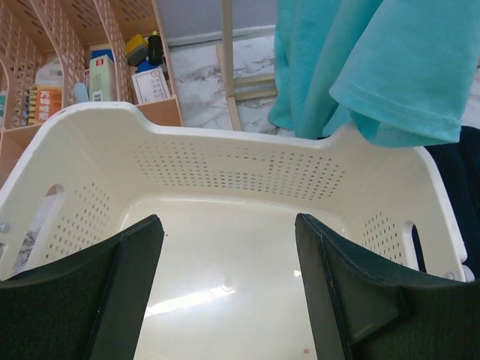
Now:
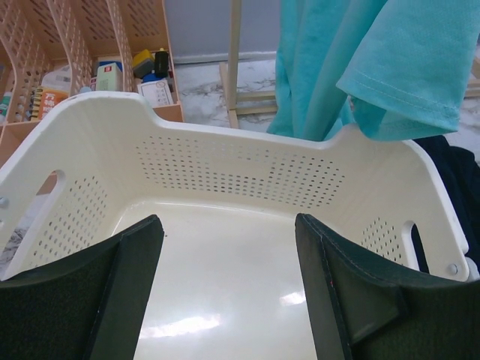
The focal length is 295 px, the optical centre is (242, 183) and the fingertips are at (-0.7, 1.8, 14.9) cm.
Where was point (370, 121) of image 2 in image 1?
[368, 123]
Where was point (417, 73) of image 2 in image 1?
[414, 86]
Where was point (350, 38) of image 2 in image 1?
[344, 37]
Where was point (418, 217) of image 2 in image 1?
[418, 218]
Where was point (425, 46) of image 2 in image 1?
[423, 58]
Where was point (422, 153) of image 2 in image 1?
[423, 152]
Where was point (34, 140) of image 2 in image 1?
[28, 160]
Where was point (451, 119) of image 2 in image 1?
[451, 131]
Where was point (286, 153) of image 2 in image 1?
[283, 152]
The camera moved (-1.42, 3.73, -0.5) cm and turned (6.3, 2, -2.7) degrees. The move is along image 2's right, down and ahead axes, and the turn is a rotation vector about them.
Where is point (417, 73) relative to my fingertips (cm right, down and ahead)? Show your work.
Same point in image 1: (414, 86)
Lens distortion: small
Without the rotation = (414, 86) rotated by (-6.3, -2, 2.7) degrees = (399, 130)
Parallax in y = 130 - 73 = 57 px
Pixels from centre = 130 - 183 = -53 px
Depth = (focal length × move down - pixels from centre × move ahead) / parallax = (295 × 3.73 - (-53) × (-0.5)) / 57 = (1100.35 - 26.5) / 57 = 1073.85 / 57 = 18.8 cm
Right of the camera ≈ 11.3 cm
Down from the camera ≈ -7.1 cm
From the fingertips = (right, down, depth) - fingertips = (11.3, -7.1, 18.8) - (-0.7, 1.8, 14.9) = (12.0, -8.9, 3.9) cm
Between the fingers? no
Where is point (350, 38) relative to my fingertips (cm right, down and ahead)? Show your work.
Same point in image 1: (344, 37)
Lens distortion: small
Without the rotation = (344, 37) rotated by (-6.3, -2, 2.7) degrees = (334, 81)
Parallax in y = 81 - 38 = 43 px
Pixels from centre = 81 - 183 = -102 px
Depth = (focal length × move down - pixels from centre × move ahead) / parallax = (295 × 3.73 - (-102) × (-0.5)) / 43 = (1100.35 - 51) / 43 = 1049.35 / 43 = 24.4 cm
Right of the camera ≈ 9.0 cm
Down from the camera ≈ -12.2 cm
From the fingertips = (right, down, depth) - fingertips = (9.0, -12.2, 24.4) - (-0.7, 1.8, 14.9) = (9.7, -14.0, 9.5) cm
Between the fingers? no
